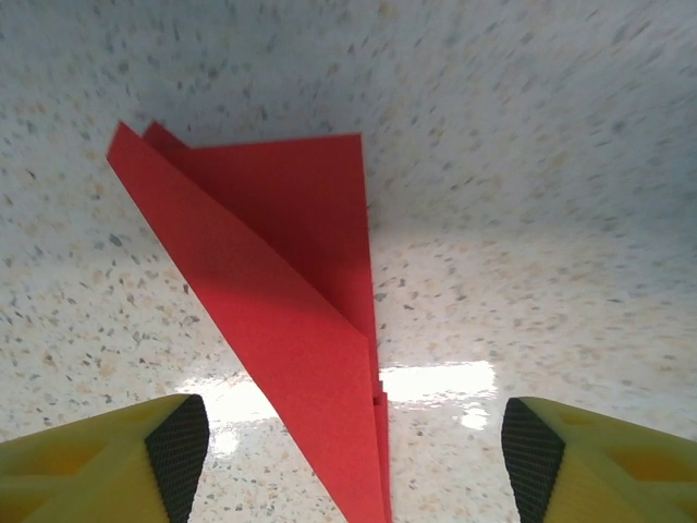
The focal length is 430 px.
Tell the distance of the fingers tips to the red paper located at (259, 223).
=> 76 mm
